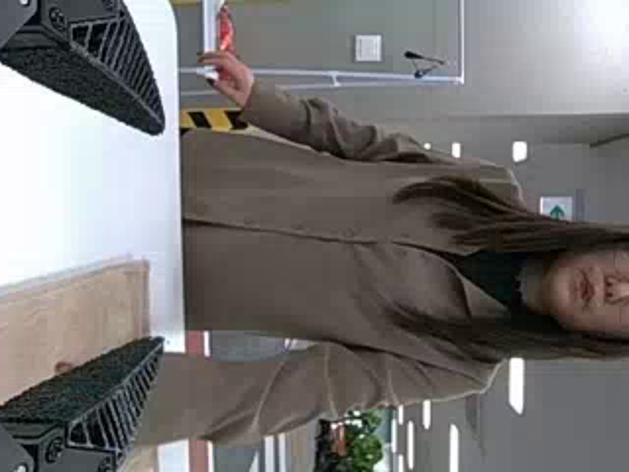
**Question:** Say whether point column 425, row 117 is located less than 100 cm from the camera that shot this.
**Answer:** No

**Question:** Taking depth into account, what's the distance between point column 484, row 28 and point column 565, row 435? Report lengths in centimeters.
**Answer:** 294.8 cm

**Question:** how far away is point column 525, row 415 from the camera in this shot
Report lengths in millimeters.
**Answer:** Roughly 3836 mm from the viewpoint.

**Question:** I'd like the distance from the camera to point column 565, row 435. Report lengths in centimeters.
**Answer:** It's 312.1 cm away.

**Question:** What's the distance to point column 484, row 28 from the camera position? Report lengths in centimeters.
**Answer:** 199.6 cm or so.

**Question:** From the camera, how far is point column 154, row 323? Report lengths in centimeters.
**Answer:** 59.1 cm from the camera.

